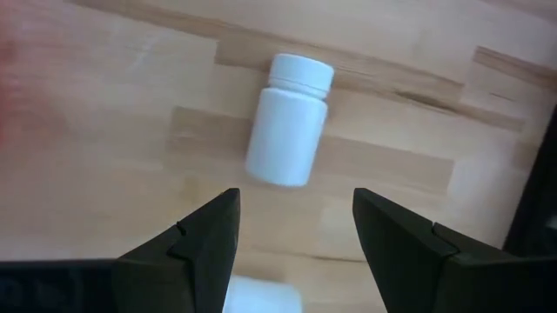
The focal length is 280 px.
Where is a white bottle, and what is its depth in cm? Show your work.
Position in the image: (291, 116)
Edge pixels: (275, 184), (304, 57)
Apparent size = sqrt((304 - 275)**2 + (184 - 57)**2) = 130 px
Actual size ~ 7.6 cm
Distance = focal length * actual size / apparent size = 280 * 7.6 / 130 = 16.4 cm
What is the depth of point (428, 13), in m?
0.20
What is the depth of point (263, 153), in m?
0.17
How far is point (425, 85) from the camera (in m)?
0.21
